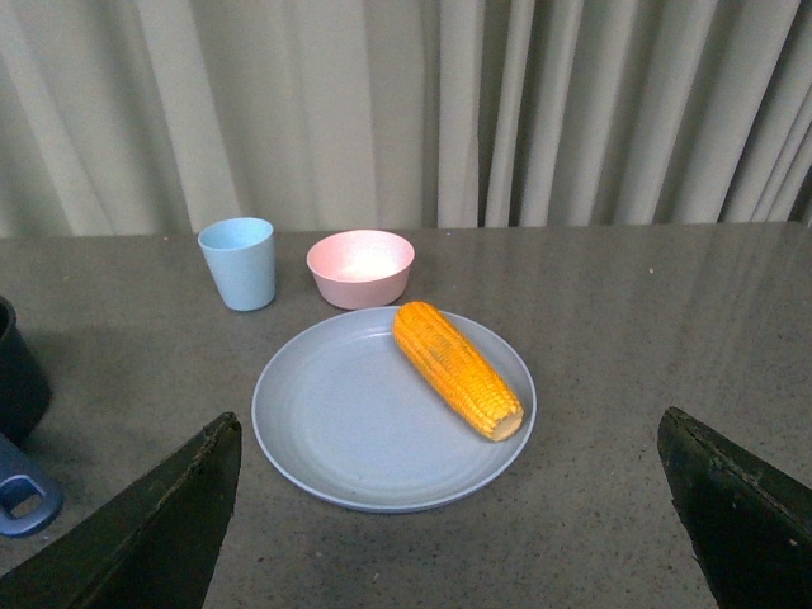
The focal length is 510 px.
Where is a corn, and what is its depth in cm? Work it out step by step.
Location: (449, 362)
Endpoints: (435, 390), (478, 350)
Size in pixels = √((478 − 435)² + (390 − 350)²) = 59 px
True size ≈ 4.8 cm
Depth = focal length × true size ÷ size in pixels = 510 × 4.8 ÷ 59 = 41.5 cm
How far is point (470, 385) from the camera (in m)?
0.392
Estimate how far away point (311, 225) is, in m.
0.752
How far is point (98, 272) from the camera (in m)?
0.648
